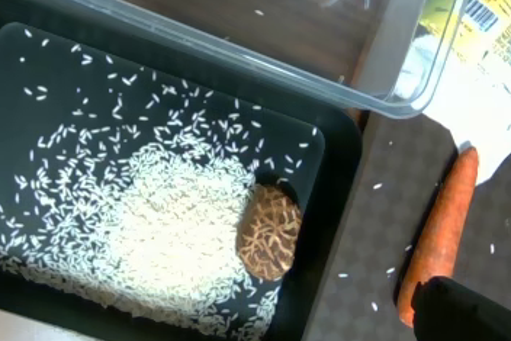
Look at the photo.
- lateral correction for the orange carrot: 175 mm to the right
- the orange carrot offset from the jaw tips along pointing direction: 197 mm
